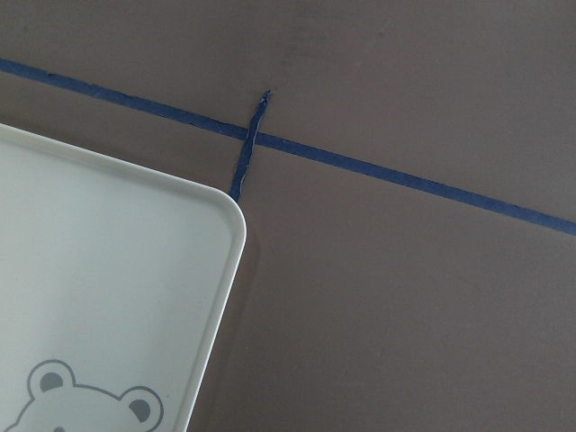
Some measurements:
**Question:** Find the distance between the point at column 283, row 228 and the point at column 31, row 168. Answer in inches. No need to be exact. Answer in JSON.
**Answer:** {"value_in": 8}

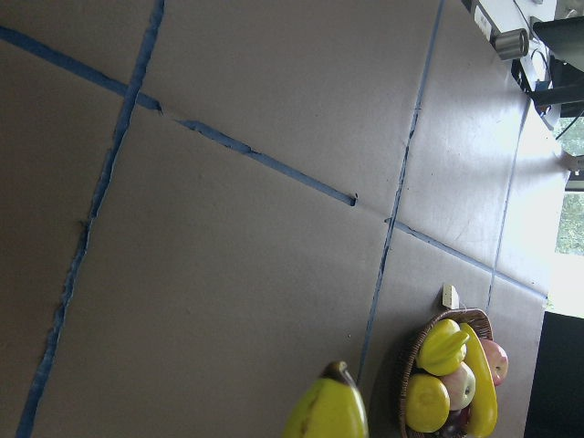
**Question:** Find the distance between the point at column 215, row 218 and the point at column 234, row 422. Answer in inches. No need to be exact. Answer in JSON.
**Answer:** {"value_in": 8}

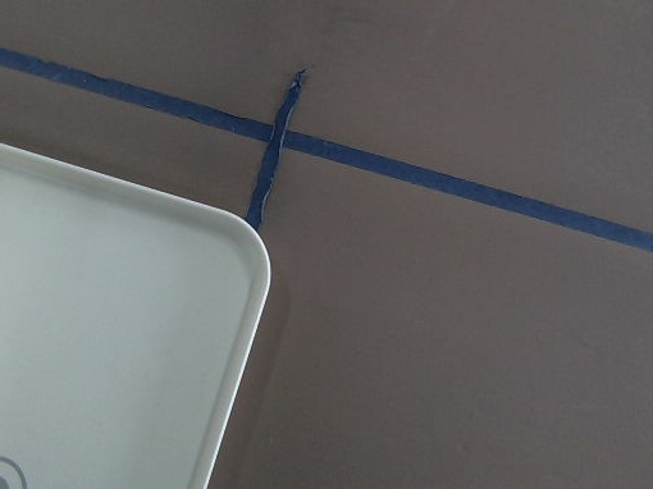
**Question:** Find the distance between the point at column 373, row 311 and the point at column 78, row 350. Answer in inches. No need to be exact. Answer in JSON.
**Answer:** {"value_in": 6}

